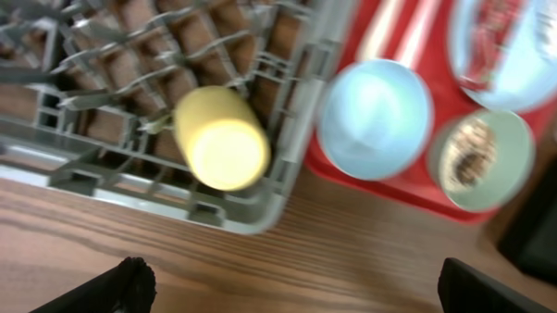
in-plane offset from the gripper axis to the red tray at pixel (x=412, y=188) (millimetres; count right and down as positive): +147, +120
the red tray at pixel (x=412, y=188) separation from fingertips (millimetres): 322
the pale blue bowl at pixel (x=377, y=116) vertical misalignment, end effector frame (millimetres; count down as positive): +26
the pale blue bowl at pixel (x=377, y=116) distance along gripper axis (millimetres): 263
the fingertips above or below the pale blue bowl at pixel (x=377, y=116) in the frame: below
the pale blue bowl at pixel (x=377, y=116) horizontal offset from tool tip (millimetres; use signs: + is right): +92
